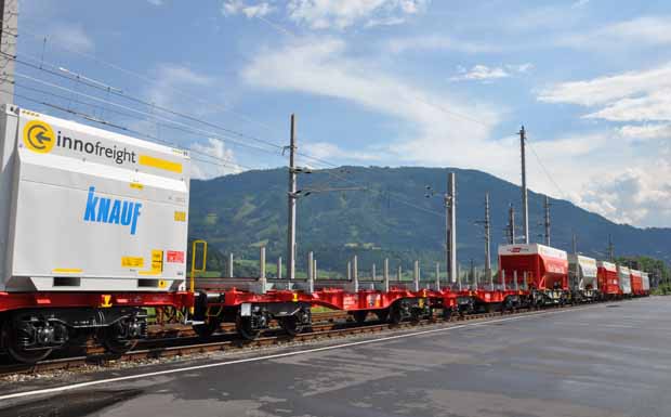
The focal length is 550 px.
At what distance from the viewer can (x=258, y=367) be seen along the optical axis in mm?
10773

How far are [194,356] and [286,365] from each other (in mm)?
2206

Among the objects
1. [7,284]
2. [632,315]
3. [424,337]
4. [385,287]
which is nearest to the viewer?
[7,284]

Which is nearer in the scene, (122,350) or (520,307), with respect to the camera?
(122,350)

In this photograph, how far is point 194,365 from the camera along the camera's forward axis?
10.9m

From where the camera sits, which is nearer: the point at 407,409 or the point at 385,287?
the point at 407,409

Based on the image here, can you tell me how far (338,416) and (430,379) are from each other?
3.21m

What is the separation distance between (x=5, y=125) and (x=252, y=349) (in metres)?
7.19

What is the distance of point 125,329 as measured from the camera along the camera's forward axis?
36.7 feet

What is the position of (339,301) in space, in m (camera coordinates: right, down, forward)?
(0.12, 2.89, 17.09)

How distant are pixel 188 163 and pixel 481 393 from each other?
8.18m

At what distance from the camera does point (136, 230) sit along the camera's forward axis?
11375 millimetres

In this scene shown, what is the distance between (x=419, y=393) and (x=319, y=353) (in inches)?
175

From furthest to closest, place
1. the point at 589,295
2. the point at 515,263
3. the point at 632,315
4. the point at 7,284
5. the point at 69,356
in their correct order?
the point at 589,295 > the point at 515,263 > the point at 632,315 > the point at 69,356 > the point at 7,284

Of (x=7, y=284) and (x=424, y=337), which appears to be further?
(x=424, y=337)

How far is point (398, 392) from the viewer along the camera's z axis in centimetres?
883

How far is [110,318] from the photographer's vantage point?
1089cm

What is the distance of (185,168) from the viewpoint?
1284cm

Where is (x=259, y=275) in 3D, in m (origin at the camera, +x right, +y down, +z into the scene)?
(-2.01, 1.77, 14.48)

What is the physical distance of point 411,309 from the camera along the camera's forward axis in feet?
70.8

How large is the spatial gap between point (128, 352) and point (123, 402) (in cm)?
383

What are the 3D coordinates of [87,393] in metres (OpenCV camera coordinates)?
(-3.73, 2.78, 8.27)

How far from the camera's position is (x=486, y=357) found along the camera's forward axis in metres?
12.8
